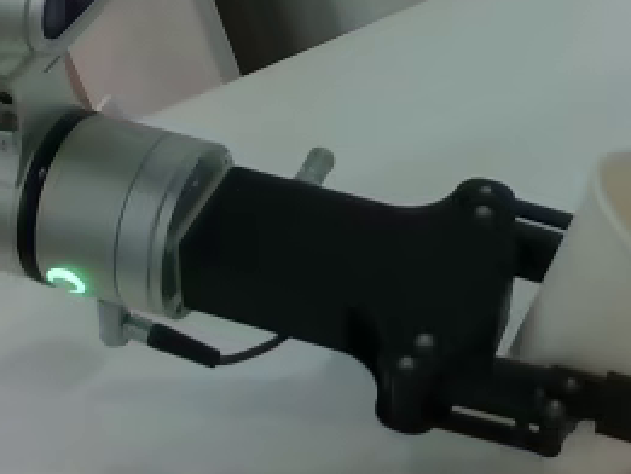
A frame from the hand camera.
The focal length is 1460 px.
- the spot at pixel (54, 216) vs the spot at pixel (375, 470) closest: the spot at pixel (54, 216)
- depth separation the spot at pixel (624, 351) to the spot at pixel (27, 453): 16 cm
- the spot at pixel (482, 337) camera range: 39 cm
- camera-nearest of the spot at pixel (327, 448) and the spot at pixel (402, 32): the spot at pixel (327, 448)
